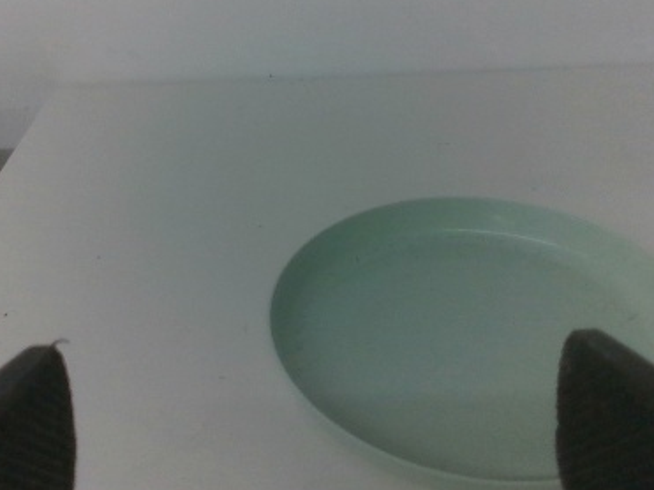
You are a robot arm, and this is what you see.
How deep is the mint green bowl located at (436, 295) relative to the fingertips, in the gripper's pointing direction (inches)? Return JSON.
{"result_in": 9.9}
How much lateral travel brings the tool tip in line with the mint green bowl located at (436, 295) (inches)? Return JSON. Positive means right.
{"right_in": 2.7}
